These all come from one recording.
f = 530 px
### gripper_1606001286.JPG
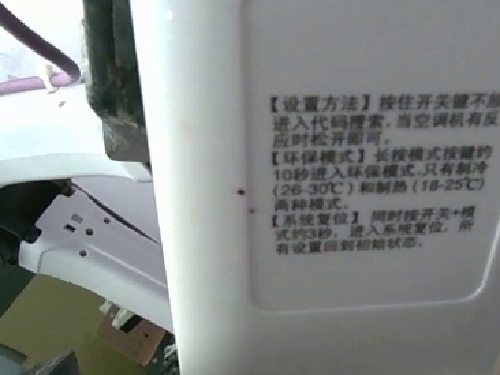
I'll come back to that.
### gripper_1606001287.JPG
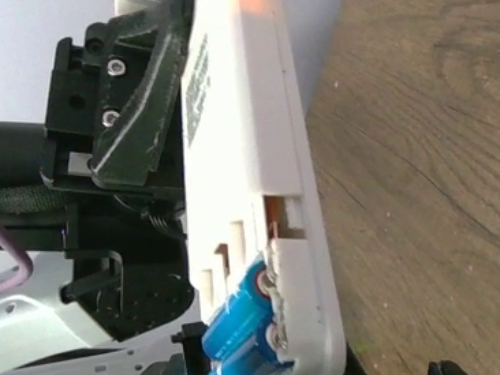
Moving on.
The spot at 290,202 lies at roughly 0.106 m from the camera.
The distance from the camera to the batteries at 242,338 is 0.105 m.
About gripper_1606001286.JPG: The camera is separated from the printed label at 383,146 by 0.060 m.
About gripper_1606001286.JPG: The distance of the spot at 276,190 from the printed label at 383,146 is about 0.013 m.
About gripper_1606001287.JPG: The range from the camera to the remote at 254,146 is 0.111 m.
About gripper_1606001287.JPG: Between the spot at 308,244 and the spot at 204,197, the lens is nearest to the spot at 308,244.
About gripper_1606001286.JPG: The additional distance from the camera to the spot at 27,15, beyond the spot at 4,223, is 0.271 m.
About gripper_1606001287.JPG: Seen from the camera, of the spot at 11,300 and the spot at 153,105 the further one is the spot at 11,300.
